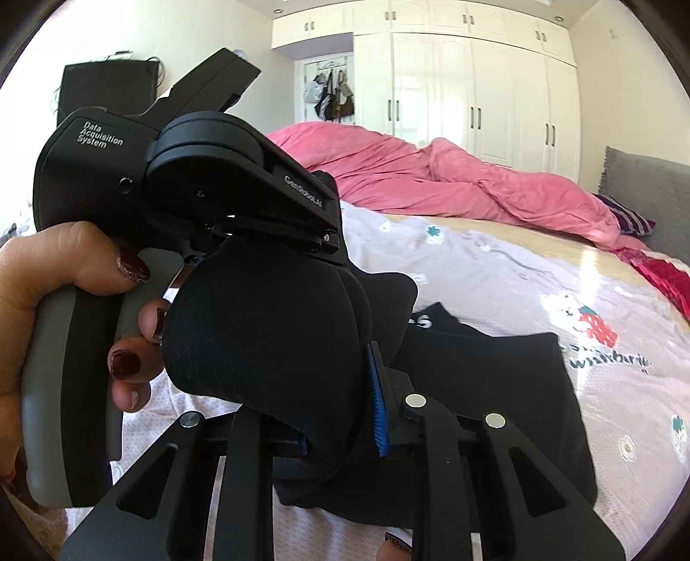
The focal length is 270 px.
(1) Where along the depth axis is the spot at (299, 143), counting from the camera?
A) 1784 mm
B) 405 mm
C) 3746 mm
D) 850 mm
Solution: D) 850 mm
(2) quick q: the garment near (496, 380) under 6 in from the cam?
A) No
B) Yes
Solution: A) No
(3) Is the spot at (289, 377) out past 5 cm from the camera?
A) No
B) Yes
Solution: B) Yes
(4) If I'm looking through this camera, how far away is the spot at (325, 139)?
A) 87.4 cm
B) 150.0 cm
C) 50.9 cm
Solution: A) 87.4 cm
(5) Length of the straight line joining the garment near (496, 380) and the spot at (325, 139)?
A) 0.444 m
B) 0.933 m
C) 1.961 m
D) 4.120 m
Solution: B) 0.933 m
